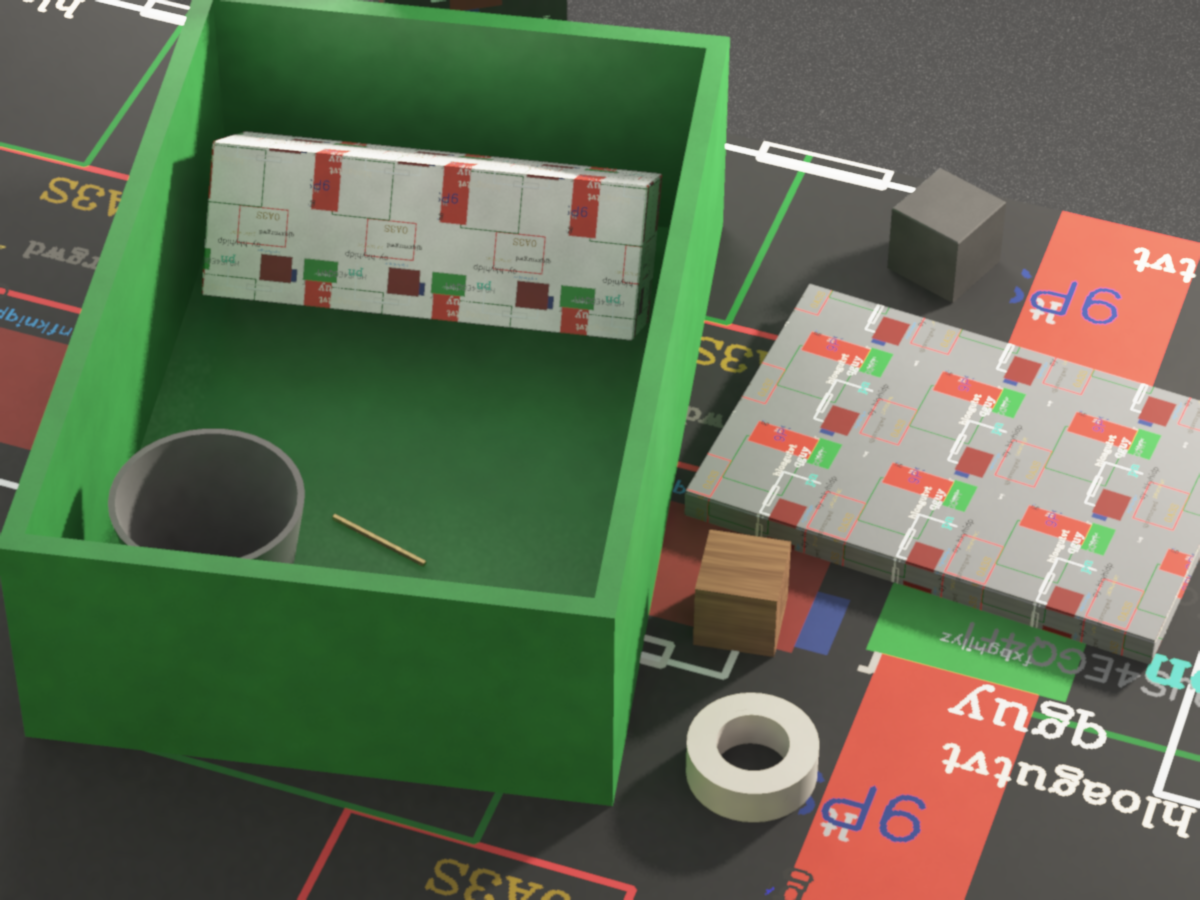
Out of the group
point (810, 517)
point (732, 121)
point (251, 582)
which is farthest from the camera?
point (732, 121)

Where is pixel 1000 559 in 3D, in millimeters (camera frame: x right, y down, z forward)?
(181, 50, 1733)

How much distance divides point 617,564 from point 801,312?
299mm

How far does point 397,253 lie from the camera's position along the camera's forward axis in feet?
5.899

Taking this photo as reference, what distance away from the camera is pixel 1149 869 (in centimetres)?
162.7

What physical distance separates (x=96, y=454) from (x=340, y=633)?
17.9cm

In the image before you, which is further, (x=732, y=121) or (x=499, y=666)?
(x=732, y=121)

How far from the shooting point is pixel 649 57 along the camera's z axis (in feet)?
6.016

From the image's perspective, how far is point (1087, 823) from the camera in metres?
1.645

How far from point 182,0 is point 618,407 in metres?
1.680

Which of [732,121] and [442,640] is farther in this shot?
[732,121]

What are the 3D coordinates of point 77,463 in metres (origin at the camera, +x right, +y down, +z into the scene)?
(-0.229, 0.006, 1.676)

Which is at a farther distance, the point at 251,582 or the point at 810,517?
the point at 810,517

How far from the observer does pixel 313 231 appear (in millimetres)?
1801

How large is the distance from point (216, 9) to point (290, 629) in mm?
388

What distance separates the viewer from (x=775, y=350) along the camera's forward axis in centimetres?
182.9

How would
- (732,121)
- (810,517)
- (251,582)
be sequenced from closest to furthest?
(251,582), (810,517), (732,121)

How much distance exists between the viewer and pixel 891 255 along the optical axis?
1885mm

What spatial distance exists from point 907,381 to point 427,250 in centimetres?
23.6

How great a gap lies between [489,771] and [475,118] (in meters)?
0.380

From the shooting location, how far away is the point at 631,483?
1.619 meters

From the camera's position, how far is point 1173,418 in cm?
179.8

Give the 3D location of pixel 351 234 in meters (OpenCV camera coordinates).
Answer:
(-0.117, -0.101, 1.799)
